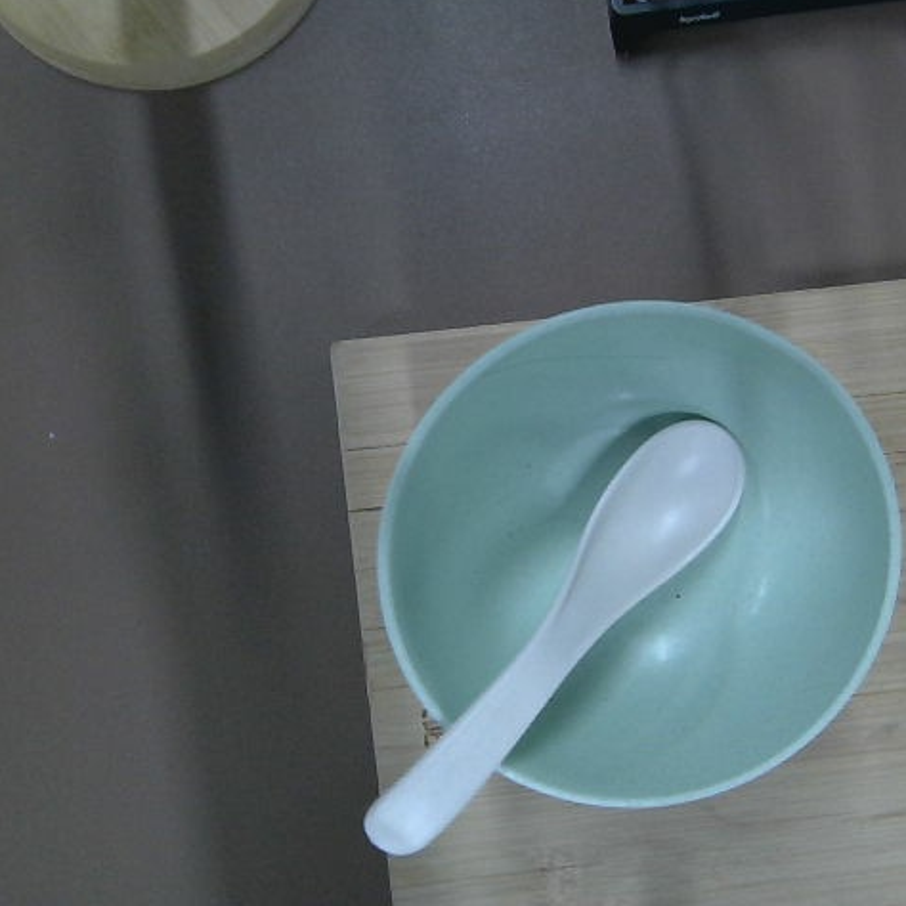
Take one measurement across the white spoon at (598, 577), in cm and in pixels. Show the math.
Real size ≈ 14.7 cm
Edges: (365, 827), (730, 436)
Apparent size = √((730 − 365)² + (827 − 436)²) = 535 px
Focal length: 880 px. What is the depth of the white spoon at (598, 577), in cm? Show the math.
Depth = focal length × real size ÷ apparent size = 880 × 14.7 ÷ 535 = 24.2 cm
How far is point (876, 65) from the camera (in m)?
0.346
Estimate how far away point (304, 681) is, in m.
0.342
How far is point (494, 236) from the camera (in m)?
0.344
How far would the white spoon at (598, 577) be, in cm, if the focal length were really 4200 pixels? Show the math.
Depth = focal length × real size ÷ apparent size = 4200 × 14.7 ÷ 535 = 115.4 cm
